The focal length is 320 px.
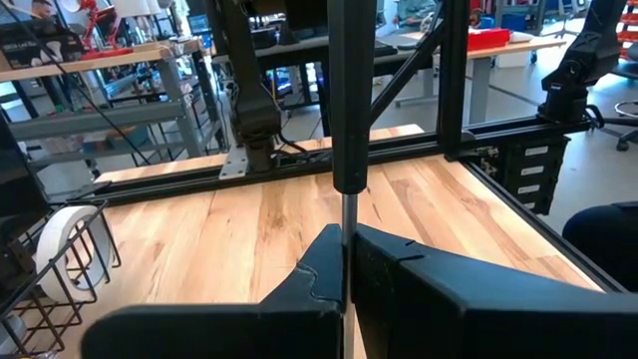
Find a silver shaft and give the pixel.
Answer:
[345,215]

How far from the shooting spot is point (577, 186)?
1734 millimetres

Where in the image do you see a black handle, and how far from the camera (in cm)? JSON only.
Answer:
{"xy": [348, 100], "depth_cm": 7.8}

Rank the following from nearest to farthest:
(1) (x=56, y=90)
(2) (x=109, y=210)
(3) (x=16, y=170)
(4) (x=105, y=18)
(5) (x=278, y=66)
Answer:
(3) (x=16, y=170)
(2) (x=109, y=210)
(5) (x=278, y=66)
(4) (x=105, y=18)
(1) (x=56, y=90)

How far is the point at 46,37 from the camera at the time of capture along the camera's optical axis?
5.722ft

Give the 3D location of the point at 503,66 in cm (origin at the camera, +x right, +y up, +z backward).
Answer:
(223.2, 142.4, -392.3)

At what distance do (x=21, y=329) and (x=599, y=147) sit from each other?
2766 millimetres

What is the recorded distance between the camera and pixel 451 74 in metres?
0.551

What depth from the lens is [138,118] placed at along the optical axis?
1.873 metres

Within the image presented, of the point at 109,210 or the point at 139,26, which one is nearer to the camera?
the point at 109,210

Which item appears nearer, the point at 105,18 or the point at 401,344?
the point at 401,344

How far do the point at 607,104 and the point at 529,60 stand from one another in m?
1.554

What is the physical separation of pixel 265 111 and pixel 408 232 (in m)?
0.315

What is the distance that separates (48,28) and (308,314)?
2393 millimetres

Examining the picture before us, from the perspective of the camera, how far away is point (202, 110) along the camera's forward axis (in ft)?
7.276

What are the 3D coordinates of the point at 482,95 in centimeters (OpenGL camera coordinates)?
(116.9, 63.3, -232.7)

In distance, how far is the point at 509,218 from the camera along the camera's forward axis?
0.430m

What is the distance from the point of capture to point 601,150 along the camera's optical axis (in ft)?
6.711

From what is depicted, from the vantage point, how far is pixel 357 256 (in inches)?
3.58
